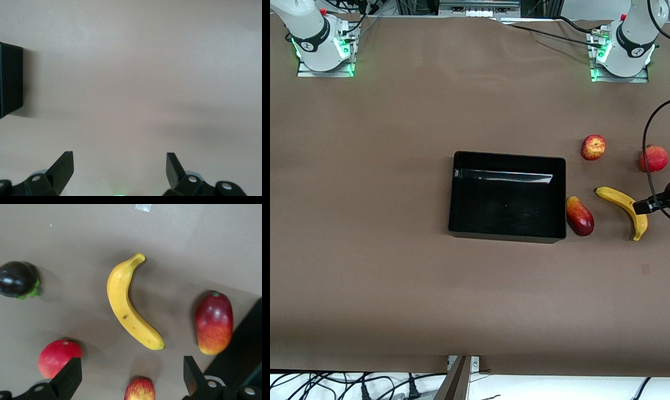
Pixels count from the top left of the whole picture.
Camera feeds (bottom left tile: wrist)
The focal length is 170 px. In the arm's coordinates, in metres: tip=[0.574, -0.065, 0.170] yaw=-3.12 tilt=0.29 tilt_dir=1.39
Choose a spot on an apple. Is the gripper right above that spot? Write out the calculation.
Apple: pixel (140, 389)
Spot straight below the gripper: (144, 294)
Error right in the picture ≈ -0.011 m
Error up in the picture ≈ -0.197 m
Picture right, in the arm's axes = (cos(yaw), sin(yaw)) = (cos(-3.12), sin(-3.12)) = (-1.000, -0.022)
Picture up, in the arm's axes = (-sin(yaw), cos(yaw)) = (0.022, -1.000)
Move = error right × picture right + error up × picture up = -0.011 × (-1.000, -0.022) + (-0.197) × (0.022, -1.000) = (0.007, 0.197) m
Target = tip + move = (0.574, -0.065) + (0.007, 0.197) = (0.581, 0.132) m
Distance to move = √(0.007² + 0.197²) = 0.197 m
Lined up (within 0.02 m)? 0.197 ≥ 0.02, so no
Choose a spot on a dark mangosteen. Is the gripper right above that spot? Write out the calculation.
Dark mangosteen: pixel (18, 278)
Spot straight below the gripper: (144, 294)
Error right in the picture ≈ -0.201 m
Error up in the picture ≈ 0.046 m
Picture right, in the arm's axes = (cos(yaw), sin(yaw)) = (cos(-3.12), sin(-3.12)) = (-1.000, -0.022)
Picture up, in the arm's axes = (-sin(yaw), cos(yaw)) = (0.022, -1.000)
Move = error right × picture right + error up × picture up = -0.201 × (-1.000, -0.022) + 0.046 × (0.022, -1.000) = (0.202, -0.042) m
Target = tip + move = (0.574, -0.065) + (0.202, -0.042) = (0.776, -0.107) m
Distance to move = √(0.202² + (-0.042)²) = 0.206 m
Lined up (within 0.02 m)? 0.206 ≥ 0.02, so no
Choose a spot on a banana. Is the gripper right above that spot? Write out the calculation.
Banana: pixel (129, 304)
Spot straight below the gripper: (144, 294)
Error right in the picture ≈ -0.026 m
Error up in the picture ≈ -0.011 m
Picture right, in the arm's axes = (cos(yaw), sin(yaw)) = (cos(-3.12), sin(-3.12)) = (-1.000, -0.022)
Picture up, in the arm's axes = (-sin(yaw), cos(yaw)) = (0.022, -1.000)
Move = error right × picture right + error up × picture up = -0.026 × (-1.000, -0.022) + (-0.011) × (0.022, -1.000) = (0.026, 0.012) m
Target = tip + move = (0.574, -0.065) + (0.026, 0.012) = (0.600, -0.053) m
Distance to move = √(0.026² + 0.012²) = 0.029 m
Lined up (within 0.02 m)? 0.029 ≥ 0.02, so no
